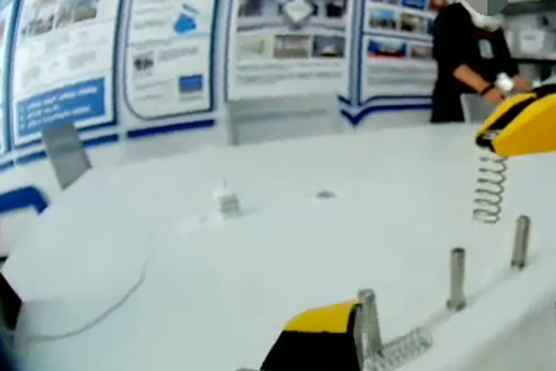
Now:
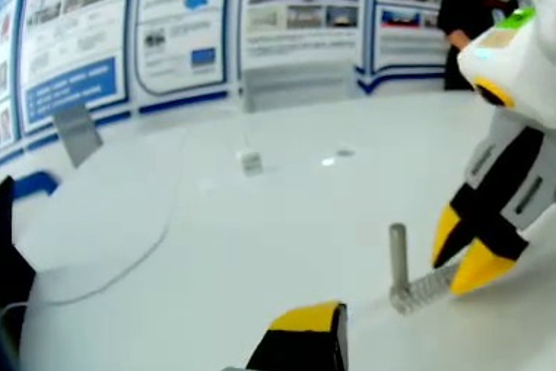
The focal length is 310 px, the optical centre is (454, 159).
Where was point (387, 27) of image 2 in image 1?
[373, 57]
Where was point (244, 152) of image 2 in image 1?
[220, 194]
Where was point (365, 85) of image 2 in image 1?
[351, 116]
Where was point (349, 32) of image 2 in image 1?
[336, 63]
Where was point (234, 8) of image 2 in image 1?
[222, 34]
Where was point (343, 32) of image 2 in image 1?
[330, 63]
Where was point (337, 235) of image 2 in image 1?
[315, 288]
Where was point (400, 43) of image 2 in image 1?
[386, 73]
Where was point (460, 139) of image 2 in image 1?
[444, 178]
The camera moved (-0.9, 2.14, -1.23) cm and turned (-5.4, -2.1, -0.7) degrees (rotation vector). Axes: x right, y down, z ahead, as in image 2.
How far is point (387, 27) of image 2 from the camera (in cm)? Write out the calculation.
Match in image 1: (373, 57)
Lens distortion: too large to triangulate
Estimated depth ≈ 224.3 cm
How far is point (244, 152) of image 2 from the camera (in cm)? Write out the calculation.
Match in image 1: (220, 194)
Lens distortion: too large to triangulate
Estimated depth ≈ 36.8 cm
